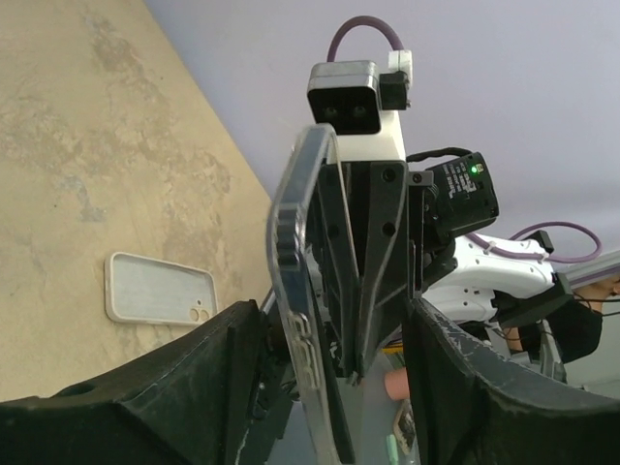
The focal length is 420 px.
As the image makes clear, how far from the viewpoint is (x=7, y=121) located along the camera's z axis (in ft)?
1.41

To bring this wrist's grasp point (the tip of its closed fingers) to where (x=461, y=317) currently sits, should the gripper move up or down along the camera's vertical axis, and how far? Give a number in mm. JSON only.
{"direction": "down", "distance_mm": 88}

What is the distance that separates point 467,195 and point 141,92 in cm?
49.4

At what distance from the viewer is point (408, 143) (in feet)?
2.38

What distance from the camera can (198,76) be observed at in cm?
76.7

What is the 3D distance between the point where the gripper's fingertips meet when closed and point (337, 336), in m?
0.06

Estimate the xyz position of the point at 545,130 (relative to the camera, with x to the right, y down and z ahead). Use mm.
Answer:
(393, -171, 654)

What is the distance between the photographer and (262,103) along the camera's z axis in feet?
2.50

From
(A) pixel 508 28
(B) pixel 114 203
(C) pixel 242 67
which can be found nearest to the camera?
(B) pixel 114 203

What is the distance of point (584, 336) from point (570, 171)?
1029 millimetres

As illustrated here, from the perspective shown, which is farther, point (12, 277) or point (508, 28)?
point (508, 28)

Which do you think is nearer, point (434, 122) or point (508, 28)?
point (508, 28)

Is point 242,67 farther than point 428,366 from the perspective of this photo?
Yes

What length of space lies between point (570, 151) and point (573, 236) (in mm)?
171

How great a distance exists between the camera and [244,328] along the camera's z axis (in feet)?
0.42

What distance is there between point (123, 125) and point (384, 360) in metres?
0.74

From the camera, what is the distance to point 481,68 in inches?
25.06

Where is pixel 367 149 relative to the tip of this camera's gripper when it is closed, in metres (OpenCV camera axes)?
(0.029, -0.079, 0.116)

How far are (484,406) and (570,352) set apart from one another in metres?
1.72

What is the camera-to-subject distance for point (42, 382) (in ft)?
1.21

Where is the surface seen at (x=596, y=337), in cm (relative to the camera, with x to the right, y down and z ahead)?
(103.8, 38.2, 139.6)

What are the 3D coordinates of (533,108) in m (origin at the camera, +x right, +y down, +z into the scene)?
(0.364, -0.202, 0.644)

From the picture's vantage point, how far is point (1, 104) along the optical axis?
1.420 feet

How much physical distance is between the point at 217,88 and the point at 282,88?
0.12 meters

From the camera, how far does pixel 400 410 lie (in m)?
0.94

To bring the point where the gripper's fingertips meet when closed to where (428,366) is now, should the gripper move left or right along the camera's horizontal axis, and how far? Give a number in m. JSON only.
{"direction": "right", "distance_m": 0.022}

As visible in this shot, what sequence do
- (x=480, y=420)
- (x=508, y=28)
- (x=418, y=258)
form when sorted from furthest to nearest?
(x=508, y=28), (x=418, y=258), (x=480, y=420)
